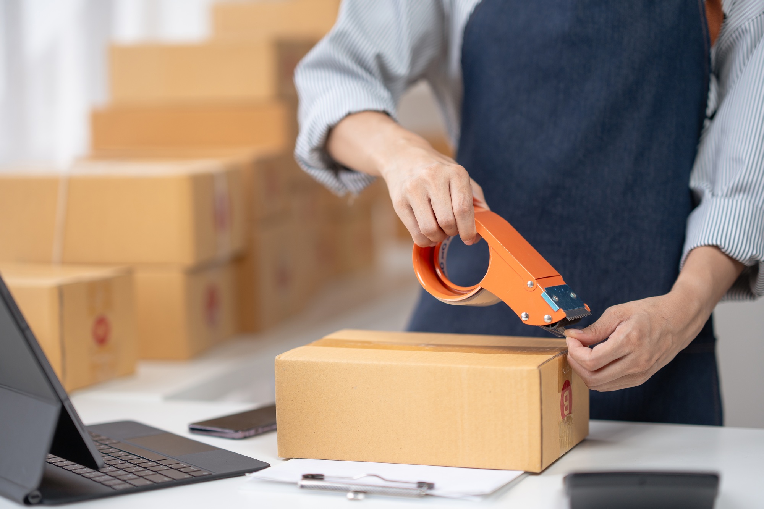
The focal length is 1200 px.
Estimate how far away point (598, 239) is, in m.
1.27
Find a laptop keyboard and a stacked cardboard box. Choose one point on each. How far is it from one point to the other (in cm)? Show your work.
Laptop keyboard: pixel (127, 467), depth ~ 101.7 cm
Stacked cardboard box: pixel (198, 97), depth ~ 212.5 cm
Difference across the image ~ 47.1 cm
Depth difference = 212.5 - 101.7 = 110.8 cm
Distance = sqrt(difference across the image**2 + depth difference**2) = sqrt(47.1**2 + 110.8**2) = 120.4 cm
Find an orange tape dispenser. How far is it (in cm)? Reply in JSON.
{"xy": [504, 277], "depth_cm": 103.4}
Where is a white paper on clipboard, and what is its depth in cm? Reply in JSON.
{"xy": [398, 472], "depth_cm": 99.0}
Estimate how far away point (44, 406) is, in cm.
94.5
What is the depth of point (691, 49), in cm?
124.9
